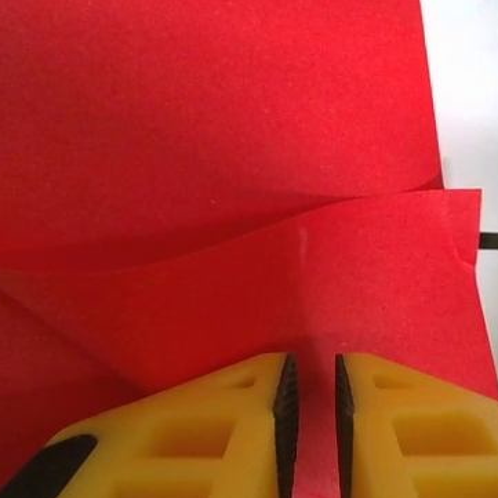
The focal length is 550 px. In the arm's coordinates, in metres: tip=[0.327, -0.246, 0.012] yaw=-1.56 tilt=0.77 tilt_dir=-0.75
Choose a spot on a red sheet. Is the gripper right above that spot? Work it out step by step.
Red sheet: pixel (148, 58)
Going straight down, the gripper lands at: (305, 373)
Gap right in the picture ≈ -0.028 m
Gap up in the picture ≈ 0.051 m
Picture right, in the arm's axes = (cos(yaw), sin(yaw)) = (cos(-1.56), sin(-1.56)) = (0.011, -1.000)
Picture up, in the arm's axes = (-sin(yaw), cos(yaw)) = (1.000, 0.011)
Move = gap right × picture right + gap up × picture up = -0.028 × (0.011, -1.000) + 0.051 × (1.000, 0.011) = (0.051, 0.029) m
Target = tip + move = (0.327, -0.246) + (0.051, 0.029) = (0.378, -0.217) m
Distance to move = √(0.051² + 0.029²) = 0.059 m
Lined up (within 0.02 m)? 0.059 ≥ 0.02, so no
